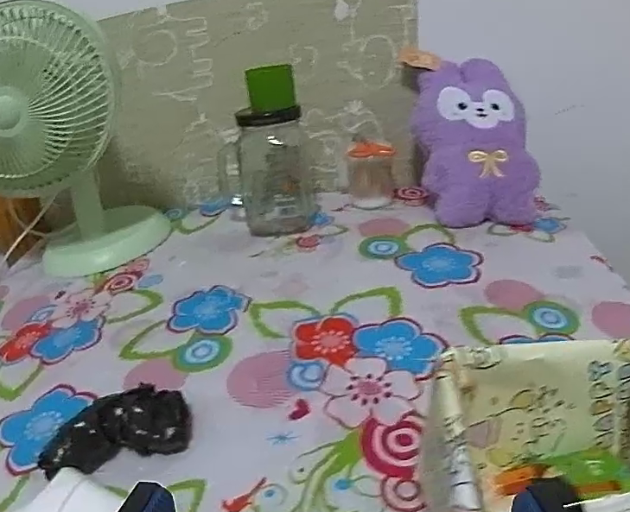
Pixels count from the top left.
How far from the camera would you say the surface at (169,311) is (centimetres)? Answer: About 47.4 cm.
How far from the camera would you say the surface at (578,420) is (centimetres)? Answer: About 22.1 cm.
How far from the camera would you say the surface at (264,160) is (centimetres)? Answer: About 56.3 cm.
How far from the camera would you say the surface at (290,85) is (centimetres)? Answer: About 54.8 cm.
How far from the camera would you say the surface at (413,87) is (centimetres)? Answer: About 66.3 cm.
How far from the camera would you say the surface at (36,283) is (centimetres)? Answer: About 57.3 cm.
